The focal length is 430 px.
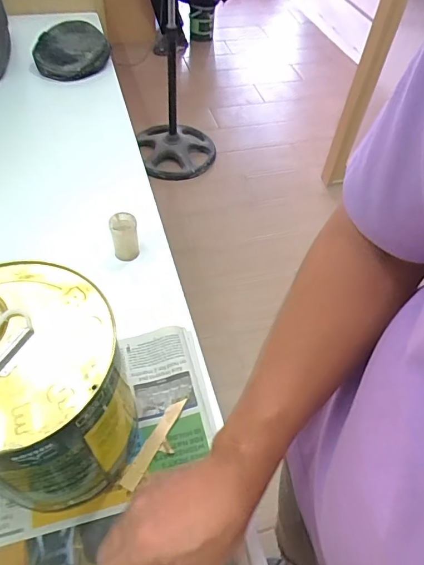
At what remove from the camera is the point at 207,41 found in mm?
2374

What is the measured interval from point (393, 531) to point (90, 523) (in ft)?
1.022

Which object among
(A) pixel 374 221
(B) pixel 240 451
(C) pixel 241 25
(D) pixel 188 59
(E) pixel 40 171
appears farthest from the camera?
(C) pixel 241 25

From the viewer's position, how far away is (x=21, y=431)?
0.292 metres

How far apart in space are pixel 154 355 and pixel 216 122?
1693 mm

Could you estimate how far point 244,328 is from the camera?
5.091 ft

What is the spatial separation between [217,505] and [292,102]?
234.8cm

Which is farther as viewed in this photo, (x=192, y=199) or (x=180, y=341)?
(x=192, y=199)

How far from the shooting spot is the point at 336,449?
350 mm

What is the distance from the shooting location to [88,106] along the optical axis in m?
0.845

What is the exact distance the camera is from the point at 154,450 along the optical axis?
18.74 inches

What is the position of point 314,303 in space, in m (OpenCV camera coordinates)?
(0.085, 0.017, 0.359)

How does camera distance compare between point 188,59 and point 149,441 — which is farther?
point 188,59

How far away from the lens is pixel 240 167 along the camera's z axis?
6.443ft

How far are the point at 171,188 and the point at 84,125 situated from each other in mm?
996

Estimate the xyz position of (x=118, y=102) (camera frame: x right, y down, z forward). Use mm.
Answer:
(-187, -360, 858)

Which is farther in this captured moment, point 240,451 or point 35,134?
point 35,134

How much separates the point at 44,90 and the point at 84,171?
200 millimetres

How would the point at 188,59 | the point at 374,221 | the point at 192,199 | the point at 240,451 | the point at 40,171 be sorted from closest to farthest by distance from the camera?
the point at 374,221
the point at 240,451
the point at 40,171
the point at 192,199
the point at 188,59

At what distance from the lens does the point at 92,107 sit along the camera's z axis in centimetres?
84.7

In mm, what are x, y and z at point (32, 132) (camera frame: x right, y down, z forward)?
(-344, -289, 823)

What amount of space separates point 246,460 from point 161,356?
23.2 cm

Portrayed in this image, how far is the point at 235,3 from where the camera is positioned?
2.377 meters
